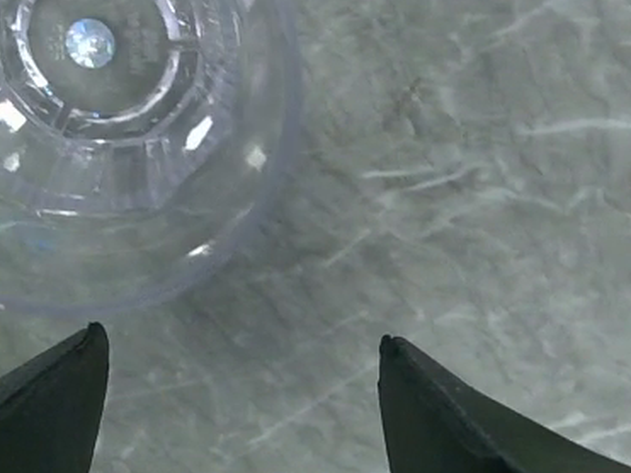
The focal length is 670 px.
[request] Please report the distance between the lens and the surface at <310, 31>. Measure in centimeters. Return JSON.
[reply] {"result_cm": 20.2}
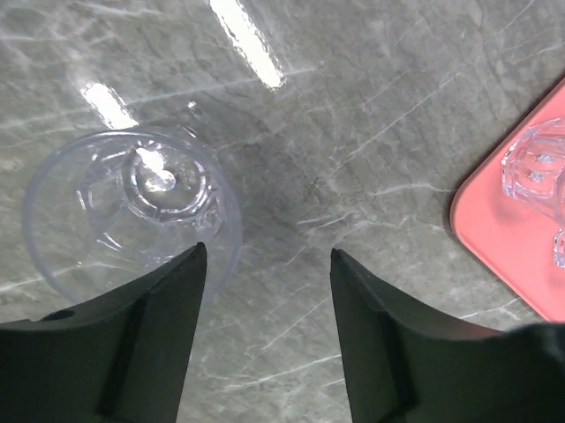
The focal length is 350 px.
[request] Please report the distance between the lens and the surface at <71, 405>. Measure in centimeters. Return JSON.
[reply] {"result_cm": 6.1}
